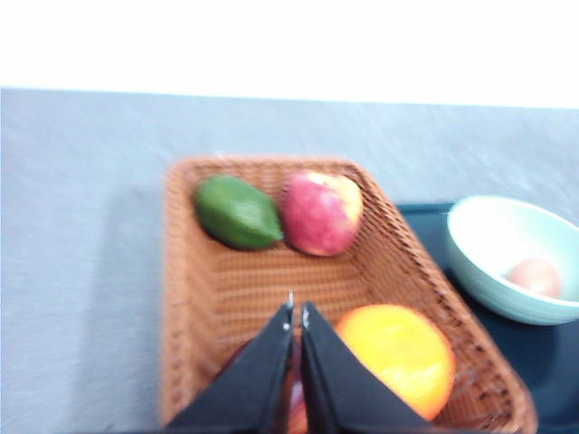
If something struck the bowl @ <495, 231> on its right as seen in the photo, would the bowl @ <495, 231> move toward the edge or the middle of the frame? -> the middle
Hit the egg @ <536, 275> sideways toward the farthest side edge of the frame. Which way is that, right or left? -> left
